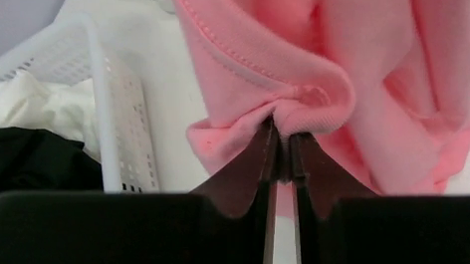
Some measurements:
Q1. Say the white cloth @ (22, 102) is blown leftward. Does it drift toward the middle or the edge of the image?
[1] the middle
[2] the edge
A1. 2

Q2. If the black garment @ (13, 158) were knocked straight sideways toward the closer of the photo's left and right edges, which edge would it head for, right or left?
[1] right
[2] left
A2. 2

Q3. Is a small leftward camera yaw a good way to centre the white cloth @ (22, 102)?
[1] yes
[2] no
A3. 1

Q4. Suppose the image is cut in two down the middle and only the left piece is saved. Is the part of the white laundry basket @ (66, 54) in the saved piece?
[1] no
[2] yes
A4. 2

